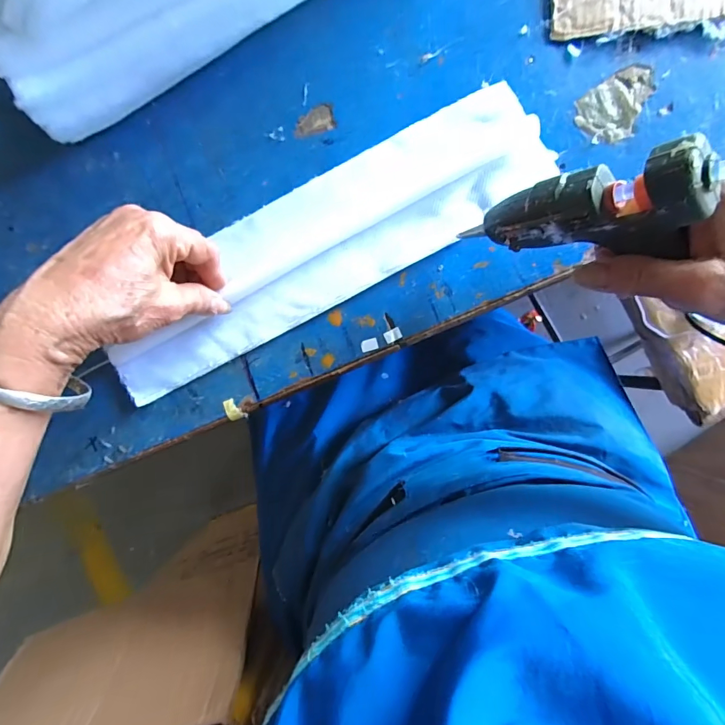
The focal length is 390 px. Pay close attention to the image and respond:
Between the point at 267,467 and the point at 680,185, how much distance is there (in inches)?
16.38

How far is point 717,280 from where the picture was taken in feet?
0.59

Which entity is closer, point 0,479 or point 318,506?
point 0,479

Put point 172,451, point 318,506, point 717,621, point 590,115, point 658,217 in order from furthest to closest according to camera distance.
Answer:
point 172,451 → point 318,506 → point 590,115 → point 658,217 → point 717,621

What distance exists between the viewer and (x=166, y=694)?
38.0 cm

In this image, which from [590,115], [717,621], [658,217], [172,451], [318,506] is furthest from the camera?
[172,451]

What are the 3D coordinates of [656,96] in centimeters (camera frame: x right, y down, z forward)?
(20.7, -18.7, 27.8)

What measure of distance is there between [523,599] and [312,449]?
0.946 feet

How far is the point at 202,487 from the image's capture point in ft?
3.82

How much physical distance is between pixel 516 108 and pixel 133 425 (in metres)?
0.36

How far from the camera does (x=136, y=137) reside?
11.71 inches

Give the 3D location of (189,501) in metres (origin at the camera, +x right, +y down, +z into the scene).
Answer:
(-0.500, 0.401, 1.144)

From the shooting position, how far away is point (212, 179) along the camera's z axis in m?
0.30

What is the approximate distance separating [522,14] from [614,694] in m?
0.39

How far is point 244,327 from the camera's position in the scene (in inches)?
11.60

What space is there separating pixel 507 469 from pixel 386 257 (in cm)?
18.6

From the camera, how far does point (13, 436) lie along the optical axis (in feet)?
0.61

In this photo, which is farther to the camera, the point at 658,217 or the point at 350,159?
the point at 350,159

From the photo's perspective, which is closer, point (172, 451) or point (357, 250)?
point (357, 250)

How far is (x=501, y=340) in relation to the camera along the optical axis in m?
0.43

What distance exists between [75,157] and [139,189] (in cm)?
5.4

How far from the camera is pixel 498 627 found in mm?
152

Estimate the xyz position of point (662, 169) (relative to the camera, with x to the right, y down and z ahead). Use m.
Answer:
(0.126, -0.081, 0.166)
